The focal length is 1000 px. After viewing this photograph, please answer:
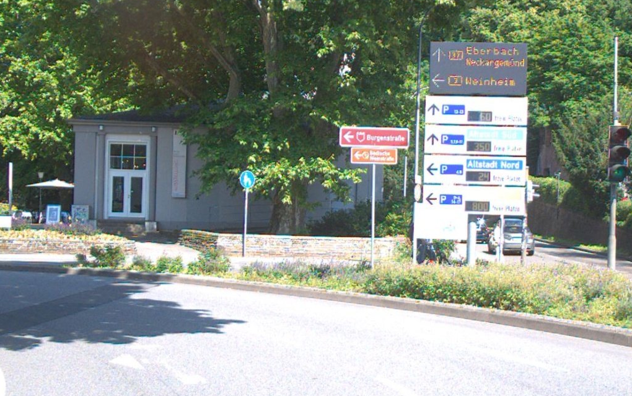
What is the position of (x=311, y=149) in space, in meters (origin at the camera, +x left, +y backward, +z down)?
(0.17, -40.98, -1.88)

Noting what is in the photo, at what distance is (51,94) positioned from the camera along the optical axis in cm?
6625

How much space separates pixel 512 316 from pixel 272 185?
26.1 metres

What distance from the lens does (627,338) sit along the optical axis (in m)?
13.7

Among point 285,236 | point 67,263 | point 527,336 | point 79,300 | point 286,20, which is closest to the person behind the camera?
point 527,336

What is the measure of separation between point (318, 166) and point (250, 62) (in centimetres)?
708

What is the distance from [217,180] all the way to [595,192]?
80.0ft

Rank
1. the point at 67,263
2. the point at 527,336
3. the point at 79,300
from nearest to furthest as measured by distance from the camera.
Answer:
1. the point at 527,336
2. the point at 79,300
3. the point at 67,263

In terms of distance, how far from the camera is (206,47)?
138 ft

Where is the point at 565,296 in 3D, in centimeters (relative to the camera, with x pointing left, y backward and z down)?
(-432, -1727, 162)

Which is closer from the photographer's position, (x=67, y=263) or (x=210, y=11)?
(x=67, y=263)

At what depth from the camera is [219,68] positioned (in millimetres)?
44737

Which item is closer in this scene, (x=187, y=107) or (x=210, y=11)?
(x=210, y=11)

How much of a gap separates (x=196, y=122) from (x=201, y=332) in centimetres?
2988

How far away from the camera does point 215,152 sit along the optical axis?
136 ft

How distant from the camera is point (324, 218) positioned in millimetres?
44997

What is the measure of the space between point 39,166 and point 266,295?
61420mm

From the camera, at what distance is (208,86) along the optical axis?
4648 cm

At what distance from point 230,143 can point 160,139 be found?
24.4 ft

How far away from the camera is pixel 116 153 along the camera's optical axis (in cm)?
5739

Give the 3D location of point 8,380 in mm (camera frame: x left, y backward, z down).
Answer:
(3106, -10076, 1746)

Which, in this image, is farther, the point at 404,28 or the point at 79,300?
the point at 404,28

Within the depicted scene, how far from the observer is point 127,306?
61.4 ft
